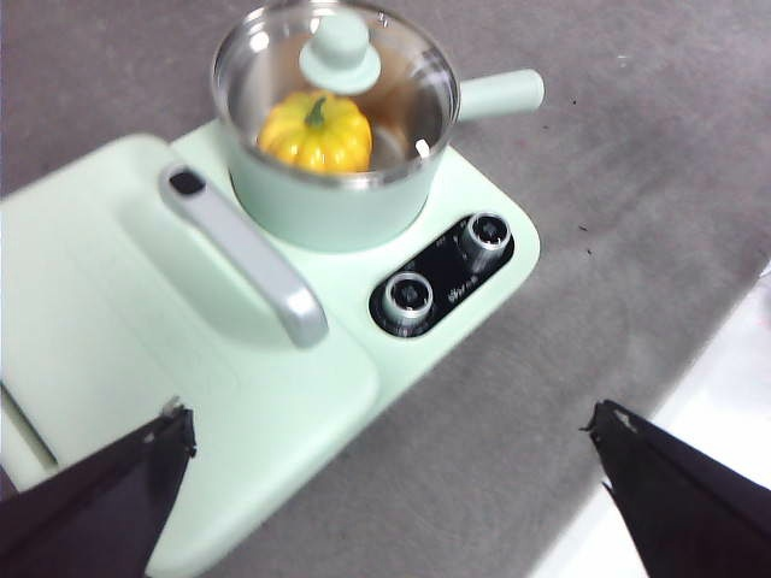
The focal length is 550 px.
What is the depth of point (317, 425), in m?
0.317
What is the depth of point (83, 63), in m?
0.511
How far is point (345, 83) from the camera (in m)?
0.326
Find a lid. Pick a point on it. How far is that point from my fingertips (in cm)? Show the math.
Where the fingertips would meet: pixel (399, 420), depth ~ 12.3 cm
Lid: pixel (335, 90), depth ~ 32.9 cm
Ahead = object depth - fingertip depth = 32.9 - 12.3 = 20.6 cm
Right of the fingertips ~ -3.7 cm
Down from the fingertips ~ -14.9 cm
Straight-line distance = sqrt(ahead**2 + right**2 + down**2) = sqrt(20.6**2 + (-3.7)**2 + (-14.9)**2) = 25.7 cm
